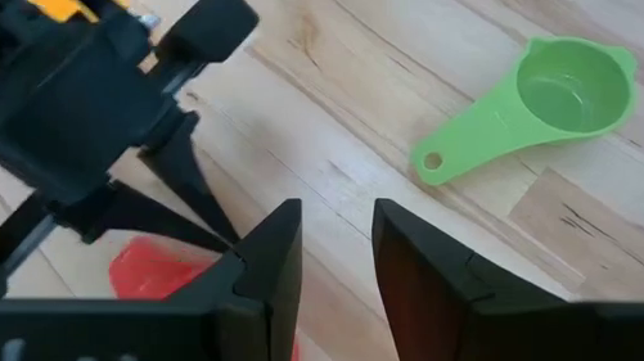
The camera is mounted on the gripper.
Work out how the tool tip must move in its own frame to touch the red cup seen at x=147, y=266. Answer in inches.
=> Left by 4.1 in, down by 3.9 in, forward by 4.4 in.
Work out how the tool tip must move in its own frame to touch the yellow cup seen at x=55, y=0. Answer in inches.
=> Left by 7.9 in, up by 2.0 in, forward by 9.5 in.
